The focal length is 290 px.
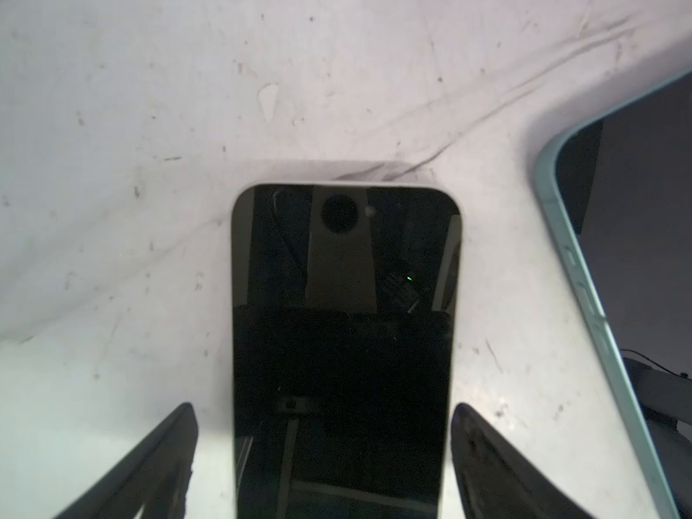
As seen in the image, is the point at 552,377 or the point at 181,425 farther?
the point at 552,377

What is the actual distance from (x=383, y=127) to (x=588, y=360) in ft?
0.335

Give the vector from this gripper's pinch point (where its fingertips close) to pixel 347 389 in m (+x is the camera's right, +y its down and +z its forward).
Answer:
(0.008, -0.009, 0.005)

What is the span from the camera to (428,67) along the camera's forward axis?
0.093 meters

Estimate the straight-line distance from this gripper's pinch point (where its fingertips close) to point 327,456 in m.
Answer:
0.017

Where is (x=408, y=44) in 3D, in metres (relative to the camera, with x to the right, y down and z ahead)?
(0.019, -0.063, 0.092)

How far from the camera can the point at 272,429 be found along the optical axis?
10.0 cm

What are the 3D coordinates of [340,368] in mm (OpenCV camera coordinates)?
(-2, 34, 99)

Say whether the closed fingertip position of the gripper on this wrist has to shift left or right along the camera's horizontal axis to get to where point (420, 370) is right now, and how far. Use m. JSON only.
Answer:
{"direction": "right", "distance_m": 0.032}

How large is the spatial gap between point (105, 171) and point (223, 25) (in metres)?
0.060

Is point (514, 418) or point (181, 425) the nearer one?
point (181, 425)

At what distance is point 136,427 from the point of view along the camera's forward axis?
0.105 metres

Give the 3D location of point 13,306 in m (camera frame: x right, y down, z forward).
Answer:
(-0.121, 0.016, 0.098)

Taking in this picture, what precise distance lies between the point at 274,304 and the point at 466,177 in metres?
0.074

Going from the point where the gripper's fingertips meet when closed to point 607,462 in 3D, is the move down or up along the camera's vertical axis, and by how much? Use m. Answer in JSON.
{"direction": "down", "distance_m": 0.018}

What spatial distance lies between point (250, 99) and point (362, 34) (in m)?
0.040

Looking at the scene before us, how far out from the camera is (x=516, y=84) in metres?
0.095

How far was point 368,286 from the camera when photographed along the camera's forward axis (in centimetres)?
9.5

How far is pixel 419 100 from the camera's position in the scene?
94 mm

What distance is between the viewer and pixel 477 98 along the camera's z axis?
0.312 feet

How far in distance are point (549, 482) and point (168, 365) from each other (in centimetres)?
11.5

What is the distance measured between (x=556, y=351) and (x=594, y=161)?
58 mm

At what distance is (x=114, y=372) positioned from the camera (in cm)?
10.2

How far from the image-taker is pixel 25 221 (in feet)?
0.311
